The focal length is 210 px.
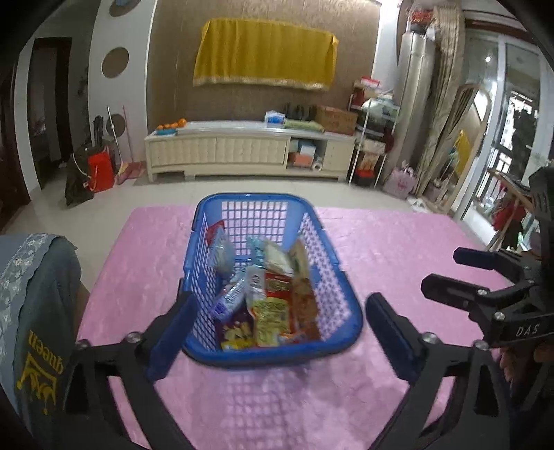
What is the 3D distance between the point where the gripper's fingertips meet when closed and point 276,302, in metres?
0.17

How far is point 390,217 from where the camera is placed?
60.5cm

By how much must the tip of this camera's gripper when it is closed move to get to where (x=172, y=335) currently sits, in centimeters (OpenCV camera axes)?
(-4.8, 1.1, -5.3)

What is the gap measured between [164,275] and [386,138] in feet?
6.12

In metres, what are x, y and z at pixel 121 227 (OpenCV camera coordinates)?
(-0.957, -0.026, 1.014)

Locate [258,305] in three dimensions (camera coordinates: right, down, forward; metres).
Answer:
(-0.030, 0.099, 0.275)

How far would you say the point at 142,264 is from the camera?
0.35 m

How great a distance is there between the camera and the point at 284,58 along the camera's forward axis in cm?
127.1

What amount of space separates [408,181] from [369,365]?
1.87 m

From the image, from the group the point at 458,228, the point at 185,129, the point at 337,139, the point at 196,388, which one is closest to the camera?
the point at 196,388

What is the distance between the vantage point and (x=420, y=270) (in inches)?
17.03

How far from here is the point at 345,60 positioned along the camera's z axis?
53.99 inches

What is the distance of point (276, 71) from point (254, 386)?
1.86 metres

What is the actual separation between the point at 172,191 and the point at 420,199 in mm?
2168

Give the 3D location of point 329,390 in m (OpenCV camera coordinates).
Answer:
(0.066, 0.213, 0.223)

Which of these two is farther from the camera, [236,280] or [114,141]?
[114,141]

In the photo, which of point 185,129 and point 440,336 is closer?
point 440,336

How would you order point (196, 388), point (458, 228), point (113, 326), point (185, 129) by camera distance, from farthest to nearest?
1. point (185, 129)
2. point (458, 228)
3. point (113, 326)
4. point (196, 388)

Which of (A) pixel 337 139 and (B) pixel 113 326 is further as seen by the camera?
(A) pixel 337 139

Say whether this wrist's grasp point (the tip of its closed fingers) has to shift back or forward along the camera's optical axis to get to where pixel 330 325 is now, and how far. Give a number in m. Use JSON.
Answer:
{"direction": "forward", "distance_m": 0.093}

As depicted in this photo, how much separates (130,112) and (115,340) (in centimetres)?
190.8

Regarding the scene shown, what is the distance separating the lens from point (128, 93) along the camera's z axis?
3.808ft

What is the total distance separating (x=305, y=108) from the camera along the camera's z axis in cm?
164.1

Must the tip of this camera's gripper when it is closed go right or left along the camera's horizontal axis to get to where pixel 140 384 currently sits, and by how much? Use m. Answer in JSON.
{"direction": "left", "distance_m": 0.044}

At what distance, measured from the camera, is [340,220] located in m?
0.55

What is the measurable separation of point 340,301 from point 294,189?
1.43 meters

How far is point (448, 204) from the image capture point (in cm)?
153.5
